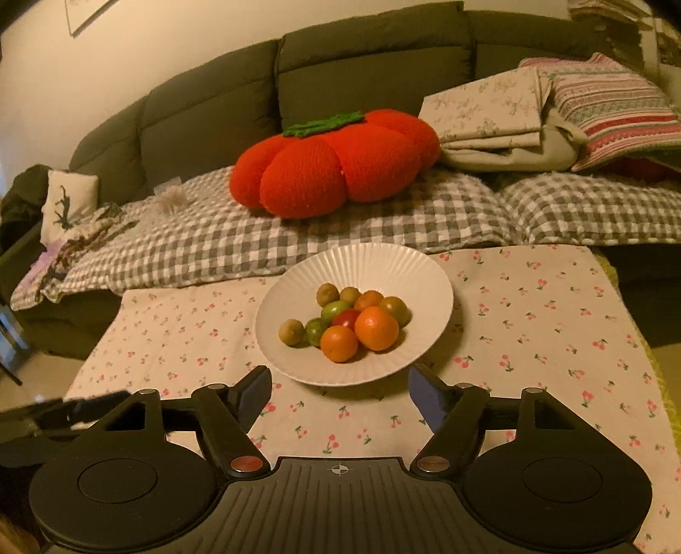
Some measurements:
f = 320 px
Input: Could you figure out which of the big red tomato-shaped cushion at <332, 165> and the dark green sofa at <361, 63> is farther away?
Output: dark green sofa
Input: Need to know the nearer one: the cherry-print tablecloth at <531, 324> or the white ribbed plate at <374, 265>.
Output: cherry-print tablecloth
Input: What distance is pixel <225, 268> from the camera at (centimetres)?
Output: 48.5
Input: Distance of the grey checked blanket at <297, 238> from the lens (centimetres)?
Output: 46.7
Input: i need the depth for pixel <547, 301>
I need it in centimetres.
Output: 31.4
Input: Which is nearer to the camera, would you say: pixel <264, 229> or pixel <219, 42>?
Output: pixel <264, 229>
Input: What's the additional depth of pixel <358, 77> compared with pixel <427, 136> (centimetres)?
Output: 29.2
